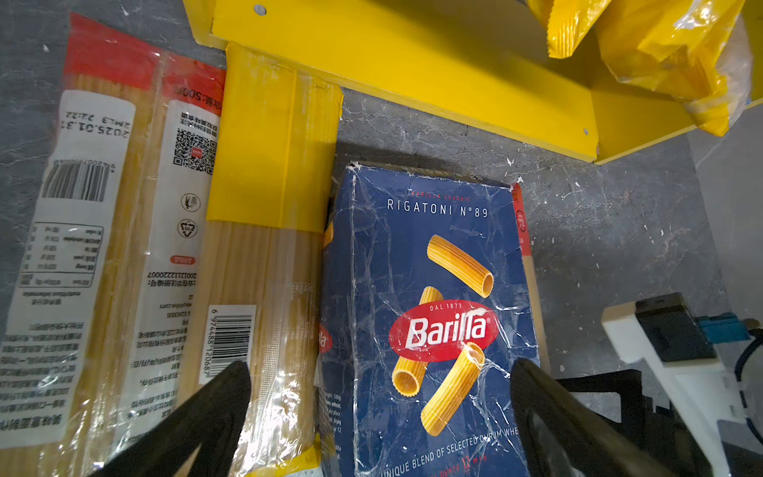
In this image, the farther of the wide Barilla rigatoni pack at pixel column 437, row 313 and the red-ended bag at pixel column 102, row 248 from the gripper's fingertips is the red-ended bag.
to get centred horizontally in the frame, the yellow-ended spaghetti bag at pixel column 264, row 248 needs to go right.
